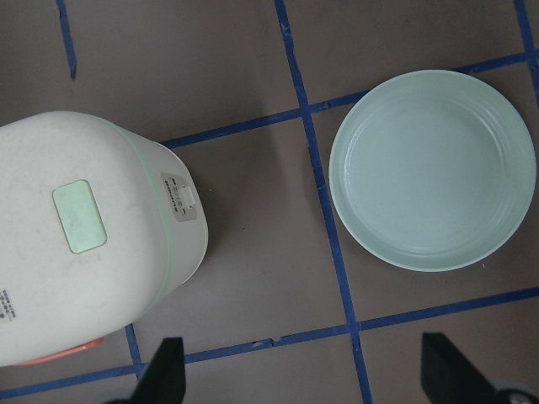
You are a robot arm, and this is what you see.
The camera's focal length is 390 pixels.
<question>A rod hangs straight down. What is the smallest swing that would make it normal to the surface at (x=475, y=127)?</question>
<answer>13 degrees</answer>
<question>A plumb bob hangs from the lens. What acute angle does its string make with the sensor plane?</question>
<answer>84 degrees</answer>
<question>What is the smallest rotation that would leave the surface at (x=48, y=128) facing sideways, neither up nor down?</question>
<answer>69 degrees</answer>
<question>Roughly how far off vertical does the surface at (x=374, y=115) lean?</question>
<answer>69 degrees</answer>
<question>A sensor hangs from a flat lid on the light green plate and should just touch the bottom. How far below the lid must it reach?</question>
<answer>1.5 centimeters</answer>
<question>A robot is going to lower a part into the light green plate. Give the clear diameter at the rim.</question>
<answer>19.0 centimeters</answer>
